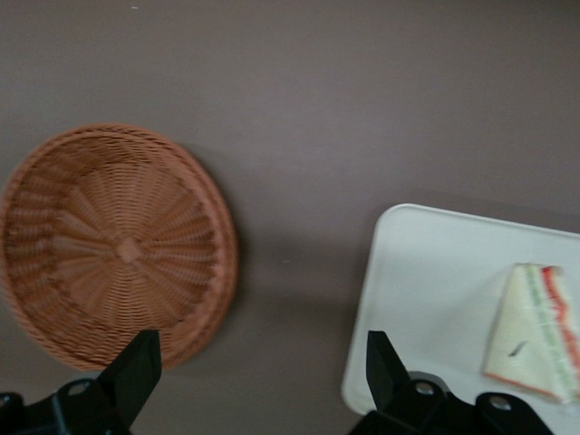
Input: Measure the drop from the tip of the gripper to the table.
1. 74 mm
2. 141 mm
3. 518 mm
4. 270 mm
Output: 4
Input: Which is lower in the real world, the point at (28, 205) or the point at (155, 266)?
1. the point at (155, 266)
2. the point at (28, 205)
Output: 1
